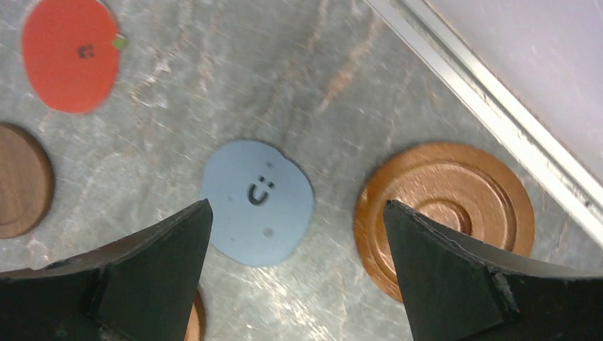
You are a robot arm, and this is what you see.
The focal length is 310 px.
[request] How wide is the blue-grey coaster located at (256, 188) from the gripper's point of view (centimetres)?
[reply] 8.1 centimetres.
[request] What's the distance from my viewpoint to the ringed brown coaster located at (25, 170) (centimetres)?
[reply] 22.9 centimetres.
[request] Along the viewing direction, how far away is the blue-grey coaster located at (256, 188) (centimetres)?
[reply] 21.4 centimetres.
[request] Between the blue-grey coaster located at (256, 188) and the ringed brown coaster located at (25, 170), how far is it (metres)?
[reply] 0.177 metres.
